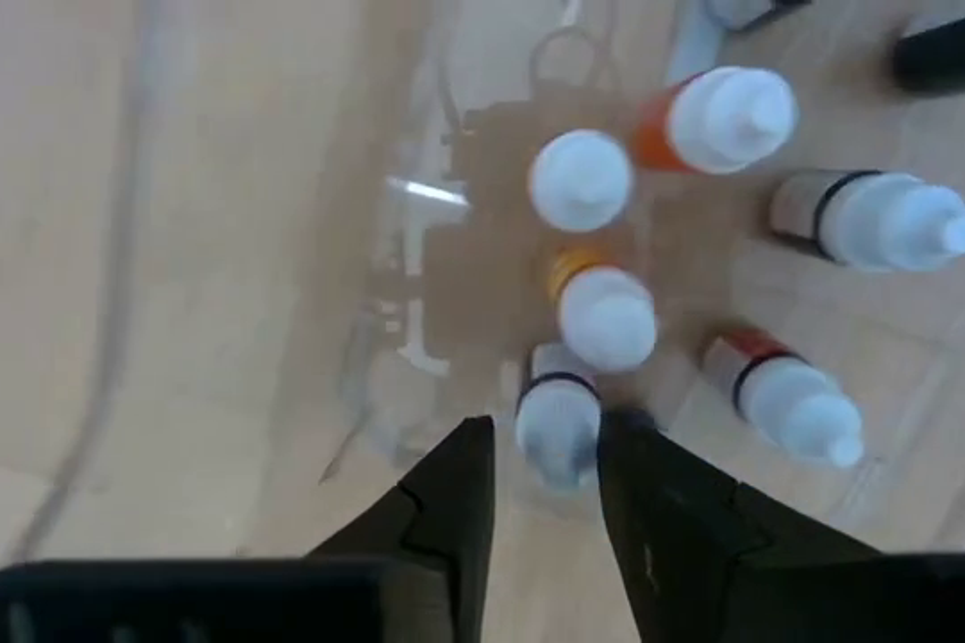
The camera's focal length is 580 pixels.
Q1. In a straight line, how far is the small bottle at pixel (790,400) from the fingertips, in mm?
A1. roughly 48 mm

